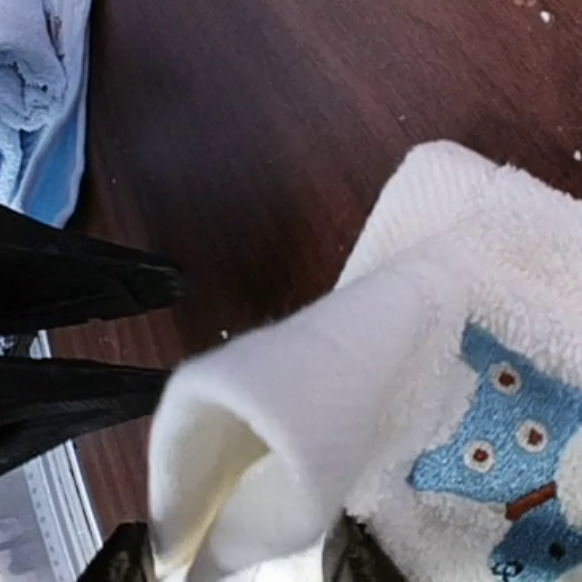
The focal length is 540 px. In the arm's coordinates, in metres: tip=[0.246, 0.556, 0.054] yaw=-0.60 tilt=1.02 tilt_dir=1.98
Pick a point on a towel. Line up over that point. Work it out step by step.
Towel: at (23, 72)
Going straight down, the gripper lands at: (239, 547)
Offset right in the picture ~ -0.157 m
Offset up in the picture ~ 0.150 m
Picture right, in the arm's axes = (cos(yaw), sin(yaw)) = (cos(-0.60), sin(-0.60)) = (0.825, -0.565)
Picture up, in the arm's axes = (-sin(yaw), cos(yaw)) = (0.565, 0.825)
Move = offset right * picture right + offset up * picture up = -0.157 * (0.825, -0.565) + 0.150 * (0.565, 0.825) = (-0.045, 0.212) m
Goal = tip + move = (0.246, 0.556) + (-0.045, 0.212) = (0.201, 0.768) m
Distance to move = sqrt((-0.045)**2 + 0.212**2) = 0.217 m
Lined up before moving (within 0.02 m)? 0.217 >= 0.02, so no
